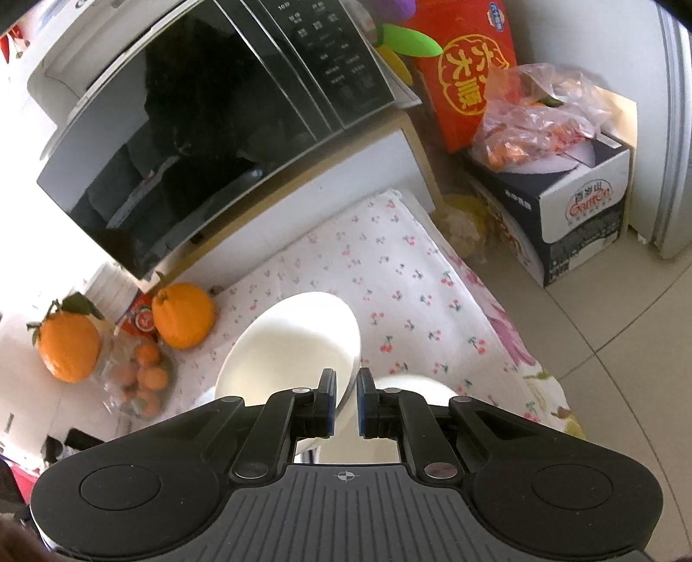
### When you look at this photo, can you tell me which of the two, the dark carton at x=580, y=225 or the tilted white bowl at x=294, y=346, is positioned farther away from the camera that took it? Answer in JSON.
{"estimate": "dark carton"}

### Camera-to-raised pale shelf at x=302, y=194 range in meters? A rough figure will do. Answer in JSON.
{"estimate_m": 0.46}

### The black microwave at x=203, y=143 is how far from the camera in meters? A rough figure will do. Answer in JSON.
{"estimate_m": 0.34}

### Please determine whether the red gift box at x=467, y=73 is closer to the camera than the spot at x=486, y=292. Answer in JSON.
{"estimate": false}

